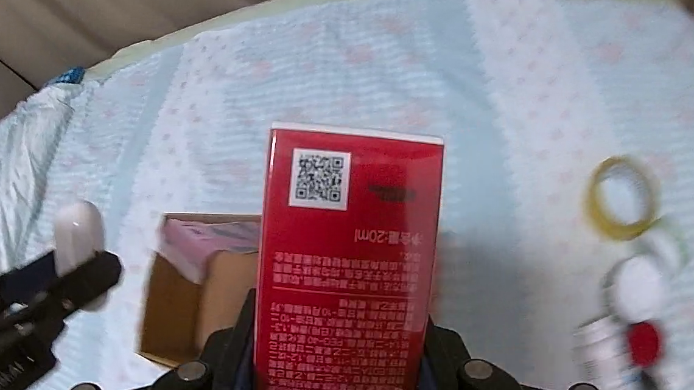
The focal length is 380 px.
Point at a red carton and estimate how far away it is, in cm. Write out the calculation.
Position in the image: (352, 201)
Opposite edges: (256, 306), (426, 321)
Apparent size = √((426 − 256)² + (321 − 306)²) = 171 px
Physical size ≈ 4.1 cm
Distance = focal length × physical size / apparent size = 380 × 4.1 / 171 = 9.1 cm
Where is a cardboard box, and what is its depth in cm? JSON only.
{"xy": [182, 311], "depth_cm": 41.7}
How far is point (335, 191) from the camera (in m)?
0.085
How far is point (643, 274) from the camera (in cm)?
26.4
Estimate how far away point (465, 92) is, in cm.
45.7
